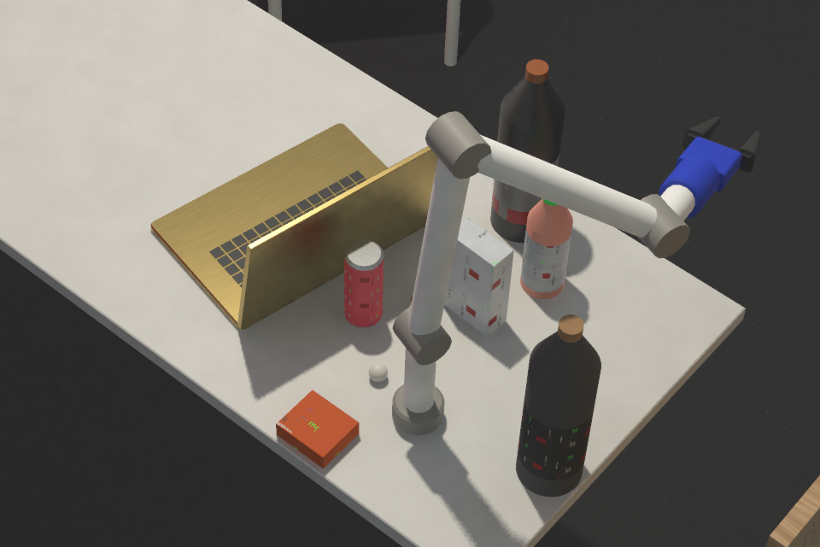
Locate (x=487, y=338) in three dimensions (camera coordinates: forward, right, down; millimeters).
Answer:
(2595, 107, 91)

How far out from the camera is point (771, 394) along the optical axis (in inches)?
140.23

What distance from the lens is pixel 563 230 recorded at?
2.537 meters

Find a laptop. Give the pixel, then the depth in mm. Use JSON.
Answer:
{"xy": [305, 241], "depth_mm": 2491}

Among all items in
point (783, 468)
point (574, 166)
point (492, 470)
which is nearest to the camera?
point (492, 470)

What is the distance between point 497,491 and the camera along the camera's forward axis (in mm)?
2439

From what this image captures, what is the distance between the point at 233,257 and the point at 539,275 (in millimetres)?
434

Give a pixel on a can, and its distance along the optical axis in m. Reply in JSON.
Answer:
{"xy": [363, 283], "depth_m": 2.520}

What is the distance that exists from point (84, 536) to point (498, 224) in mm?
1085

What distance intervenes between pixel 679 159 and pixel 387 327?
49.8cm

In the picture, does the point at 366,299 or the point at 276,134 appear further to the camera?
the point at 276,134

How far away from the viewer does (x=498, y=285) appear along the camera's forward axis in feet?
8.272

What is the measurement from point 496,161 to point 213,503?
1434mm

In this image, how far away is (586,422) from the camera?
7.637 ft

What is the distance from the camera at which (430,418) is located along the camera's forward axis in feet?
8.094

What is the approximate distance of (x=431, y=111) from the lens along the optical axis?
4.006 m

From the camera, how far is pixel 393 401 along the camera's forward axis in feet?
8.153

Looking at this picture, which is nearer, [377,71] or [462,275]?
[462,275]

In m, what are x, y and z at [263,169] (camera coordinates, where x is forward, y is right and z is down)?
(2.766, -0.216, -0.153)
